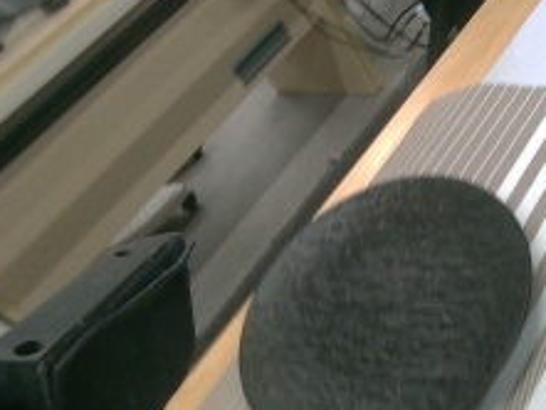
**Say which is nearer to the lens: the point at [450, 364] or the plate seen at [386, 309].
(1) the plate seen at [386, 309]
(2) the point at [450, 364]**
(2) the point at [450, 364]

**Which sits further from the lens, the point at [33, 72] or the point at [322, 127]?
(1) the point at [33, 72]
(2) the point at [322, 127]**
(2) the point at [322, 127]

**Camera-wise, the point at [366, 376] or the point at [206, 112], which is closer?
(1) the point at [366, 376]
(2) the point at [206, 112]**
(1) the point at [366, 376]

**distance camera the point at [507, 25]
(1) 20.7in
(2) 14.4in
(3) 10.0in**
(1) 20.7in

